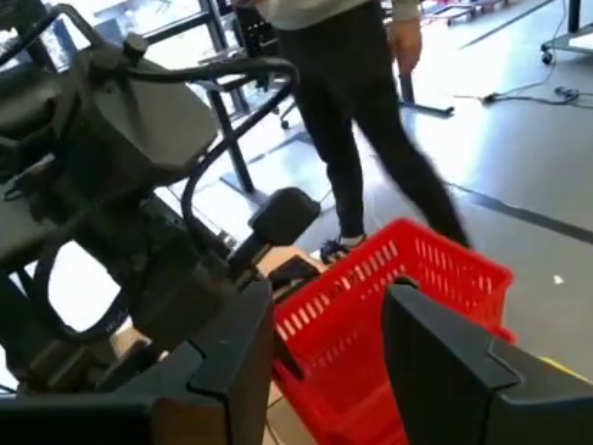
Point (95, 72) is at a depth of 24 centimeters.
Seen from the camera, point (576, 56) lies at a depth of 339 centimeters.
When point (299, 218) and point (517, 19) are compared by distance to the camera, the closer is point (299, 218).
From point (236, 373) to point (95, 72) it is 23 centimeters.
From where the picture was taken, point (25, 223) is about 91 centimeters away.
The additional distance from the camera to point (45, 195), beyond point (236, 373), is 23 centimeters.
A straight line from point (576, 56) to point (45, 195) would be 396 centimeters long.
